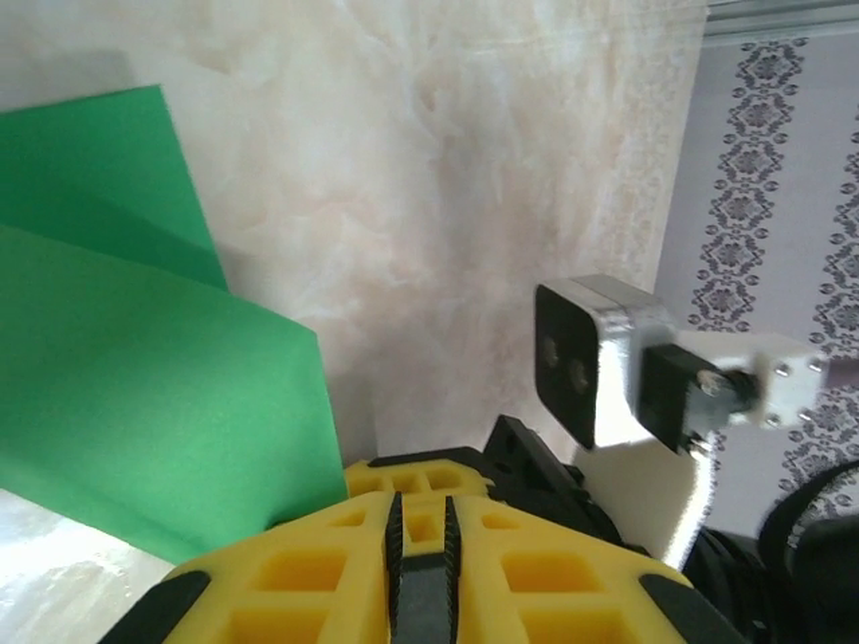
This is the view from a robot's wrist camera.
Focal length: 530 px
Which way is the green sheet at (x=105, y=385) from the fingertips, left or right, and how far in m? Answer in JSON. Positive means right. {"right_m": -0.059}
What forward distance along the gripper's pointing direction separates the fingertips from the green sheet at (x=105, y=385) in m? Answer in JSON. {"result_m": 0.013}
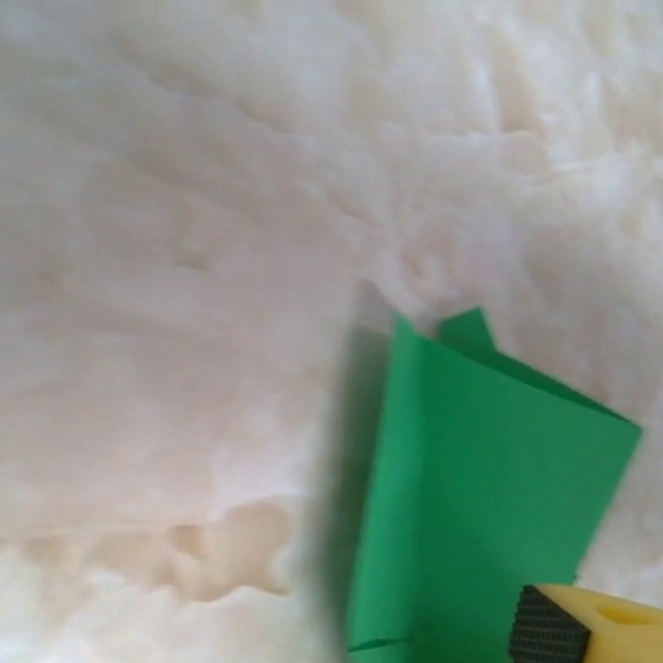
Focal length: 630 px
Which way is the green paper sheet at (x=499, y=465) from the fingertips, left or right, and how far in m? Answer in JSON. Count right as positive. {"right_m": 0.079}
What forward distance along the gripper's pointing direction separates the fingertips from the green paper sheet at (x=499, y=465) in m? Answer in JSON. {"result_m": 0.095}
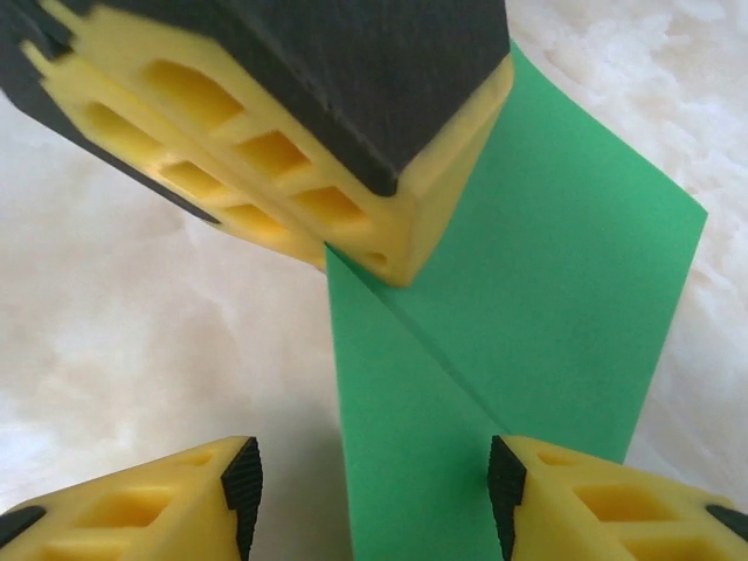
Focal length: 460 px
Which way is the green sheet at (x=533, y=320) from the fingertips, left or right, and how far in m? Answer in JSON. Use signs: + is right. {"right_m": 0.043}
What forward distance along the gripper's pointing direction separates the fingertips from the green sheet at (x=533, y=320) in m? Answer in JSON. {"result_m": 0.040}
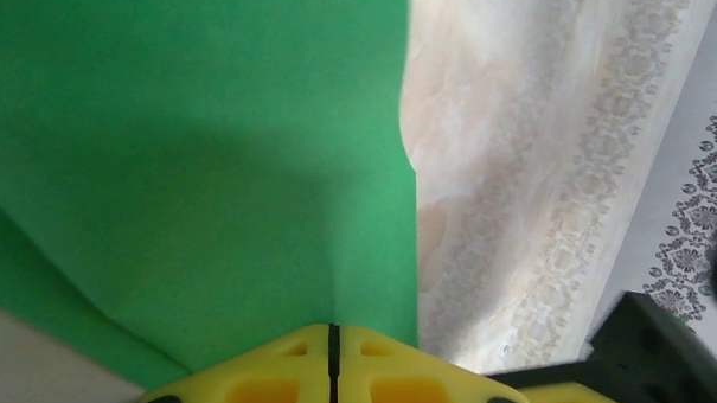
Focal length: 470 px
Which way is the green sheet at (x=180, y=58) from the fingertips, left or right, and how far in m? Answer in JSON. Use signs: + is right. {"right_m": -0.017}
